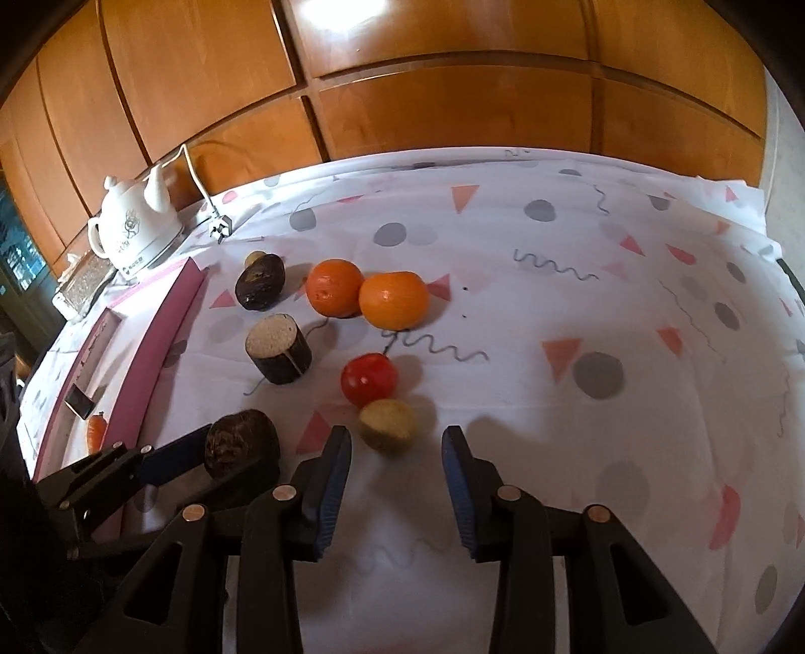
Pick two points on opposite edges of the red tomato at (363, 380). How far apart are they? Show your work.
Actual size ≈ 2.9 cm
Edges: (341, 389), (396, 368)
Size in pixels = √((396 - 341)² + (389 - 368)²) = 59 px
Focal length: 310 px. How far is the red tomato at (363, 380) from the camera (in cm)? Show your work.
Depth = focal length · actual size / size in pixels = 310 · 2.9 / 59 = 15.2 cm
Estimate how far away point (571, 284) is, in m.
0.189
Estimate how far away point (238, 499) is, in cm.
10.7
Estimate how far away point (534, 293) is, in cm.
19.1
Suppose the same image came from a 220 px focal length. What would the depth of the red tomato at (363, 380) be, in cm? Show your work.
Depth = focal length · actual size / size in pixels = 220 · 2.9 / 59 = 10.8 cm
